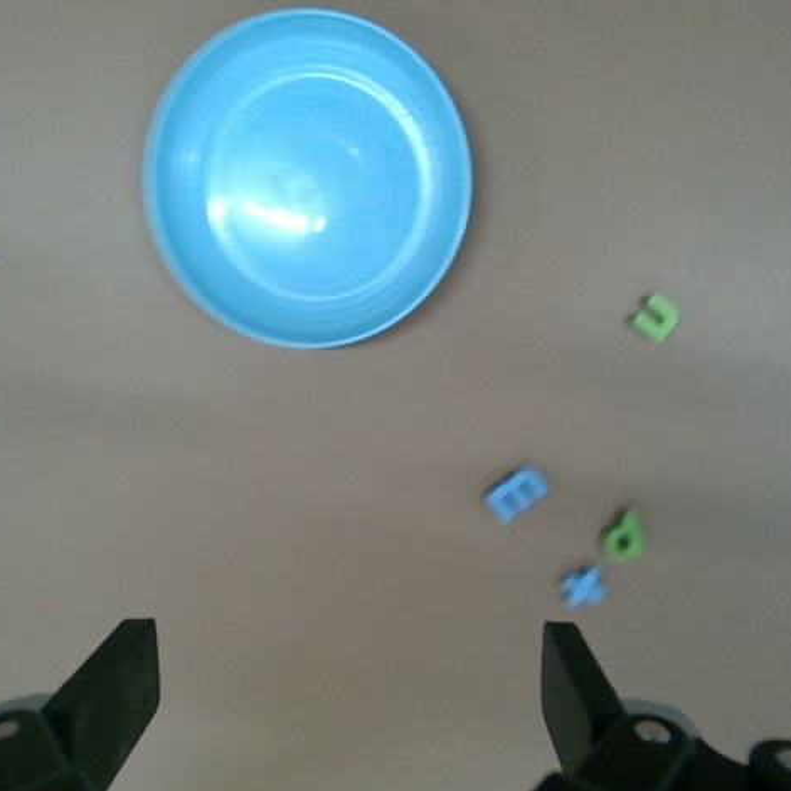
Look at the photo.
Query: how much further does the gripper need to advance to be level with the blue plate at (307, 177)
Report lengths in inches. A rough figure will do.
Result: about 11in
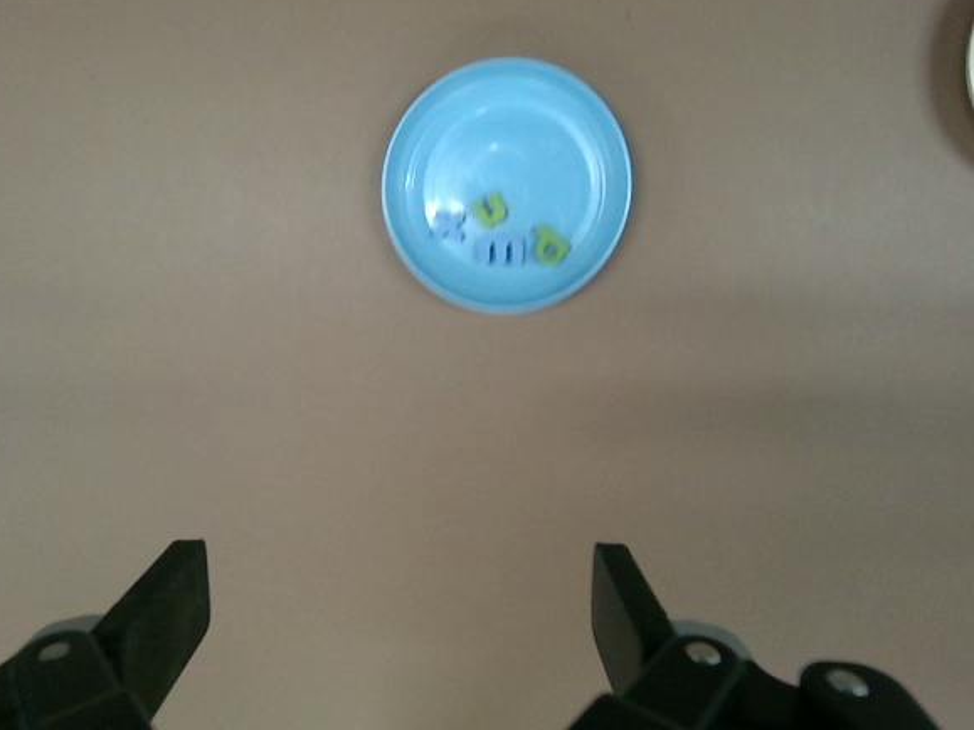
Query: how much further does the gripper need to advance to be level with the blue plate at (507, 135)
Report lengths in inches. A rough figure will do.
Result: about 15in
